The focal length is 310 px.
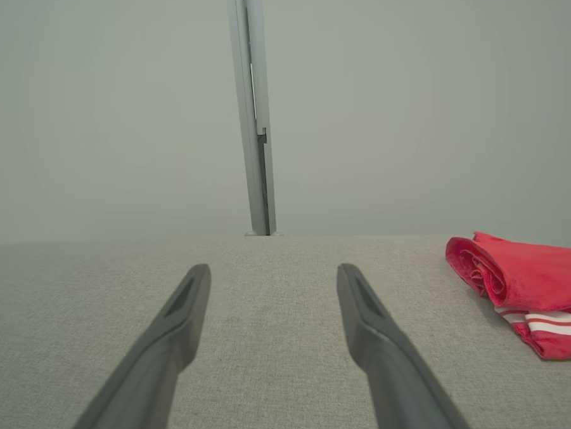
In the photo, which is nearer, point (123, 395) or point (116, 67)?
point (123, 395)

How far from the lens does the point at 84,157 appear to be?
0.820m

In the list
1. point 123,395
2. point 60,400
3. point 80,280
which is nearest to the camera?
point 123,395

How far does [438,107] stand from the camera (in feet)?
2.303

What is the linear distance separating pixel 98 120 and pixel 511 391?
928 mm

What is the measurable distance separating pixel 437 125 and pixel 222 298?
0.624 m

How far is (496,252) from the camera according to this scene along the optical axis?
310mm

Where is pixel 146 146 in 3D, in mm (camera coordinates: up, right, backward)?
(173, -359, -799)

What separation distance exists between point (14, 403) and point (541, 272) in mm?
457

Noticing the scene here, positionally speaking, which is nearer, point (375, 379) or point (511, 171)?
point (375, 379)

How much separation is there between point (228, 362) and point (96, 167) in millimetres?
793

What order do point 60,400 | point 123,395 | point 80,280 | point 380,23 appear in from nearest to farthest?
1. point 123,395
2. point 60,400
3. point 80,280
4. point 380,23

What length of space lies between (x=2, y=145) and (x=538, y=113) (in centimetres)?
131.7

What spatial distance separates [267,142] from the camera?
769mm

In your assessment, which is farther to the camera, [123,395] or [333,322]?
[333,322]

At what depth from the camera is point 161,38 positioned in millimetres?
715

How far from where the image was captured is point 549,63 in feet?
2.133

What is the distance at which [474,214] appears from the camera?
0.769m

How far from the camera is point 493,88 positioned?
0.678 metres

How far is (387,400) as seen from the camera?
0.065 meters

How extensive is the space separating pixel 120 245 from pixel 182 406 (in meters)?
0.353

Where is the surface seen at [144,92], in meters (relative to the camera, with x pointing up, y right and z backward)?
(0.293, -0.340, -0.756)

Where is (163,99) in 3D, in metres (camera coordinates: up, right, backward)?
(0.275, -0.296, -0.758)
